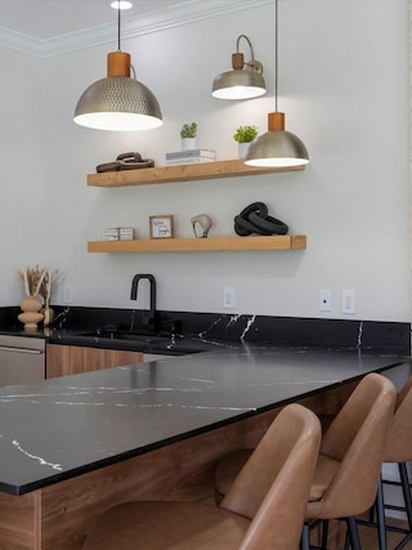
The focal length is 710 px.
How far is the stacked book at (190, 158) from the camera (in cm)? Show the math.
Opposite edges: (164, 159), (216, 154)
Actual span ~ 29.7 cm
Span in pixels = sqrt((216 - 164)**2 + (159 - 154)**2) = 52 px
Distance from the camera = focal length * actual span / span in pixels = 710 * 29.7 / 52 = 405.5 cm
